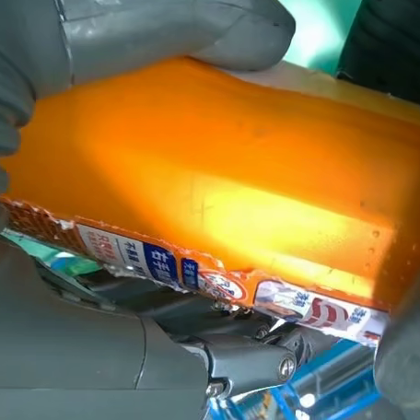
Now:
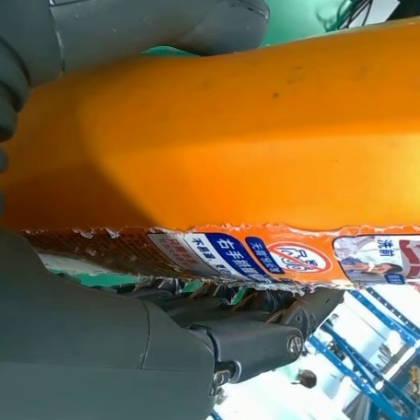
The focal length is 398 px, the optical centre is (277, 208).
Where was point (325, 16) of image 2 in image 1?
hidden
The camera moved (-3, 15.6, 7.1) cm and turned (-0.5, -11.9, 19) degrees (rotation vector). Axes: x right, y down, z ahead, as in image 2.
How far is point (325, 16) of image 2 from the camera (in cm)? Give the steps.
Same point in image 1: hidden, so can't triangulate
Depth ≈ 63.2 cm
